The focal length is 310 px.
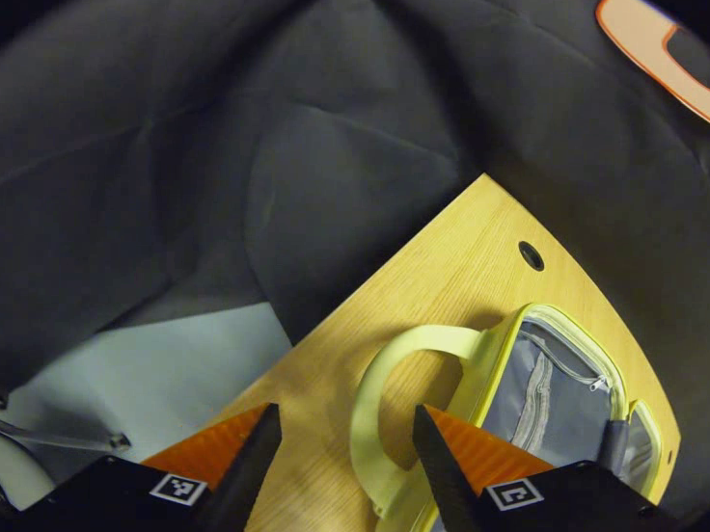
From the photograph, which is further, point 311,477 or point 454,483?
point 311,477

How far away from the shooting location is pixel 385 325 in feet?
0.790

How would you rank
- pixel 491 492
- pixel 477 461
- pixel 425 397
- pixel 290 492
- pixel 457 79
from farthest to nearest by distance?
1. pixel 457 79
2. pixel 425 397
3. pixel 290 492
4. pixel 477 461
5. pixel 491 492

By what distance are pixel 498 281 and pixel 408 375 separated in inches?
6.86

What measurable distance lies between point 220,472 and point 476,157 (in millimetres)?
529

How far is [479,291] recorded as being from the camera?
0.987ft

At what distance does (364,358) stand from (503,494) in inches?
6.53

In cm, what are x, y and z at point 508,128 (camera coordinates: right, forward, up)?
(22.6, 37.3, 23.4)

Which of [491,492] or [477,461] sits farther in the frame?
[477,461]

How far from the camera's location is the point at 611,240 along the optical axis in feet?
1.189

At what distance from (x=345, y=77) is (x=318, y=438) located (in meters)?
0.507

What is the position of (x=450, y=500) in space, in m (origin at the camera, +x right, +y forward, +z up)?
(0.033, 0.072, -0.090)

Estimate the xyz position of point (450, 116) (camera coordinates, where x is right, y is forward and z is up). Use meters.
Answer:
(0.149, 0.418, 0.271)

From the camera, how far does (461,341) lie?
0.220 metres

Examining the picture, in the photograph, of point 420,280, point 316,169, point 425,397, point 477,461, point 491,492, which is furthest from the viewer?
point 316,169

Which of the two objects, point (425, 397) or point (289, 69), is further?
point (289, 69)

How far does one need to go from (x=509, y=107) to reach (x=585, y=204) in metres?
0.198

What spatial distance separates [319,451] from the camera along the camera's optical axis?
0.167m

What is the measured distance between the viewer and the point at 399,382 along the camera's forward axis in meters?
0.212

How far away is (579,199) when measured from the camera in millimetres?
368

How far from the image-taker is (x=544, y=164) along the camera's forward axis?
0.374 meters

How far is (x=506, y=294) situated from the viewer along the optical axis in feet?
1.034

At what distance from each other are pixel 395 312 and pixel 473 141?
361 mm
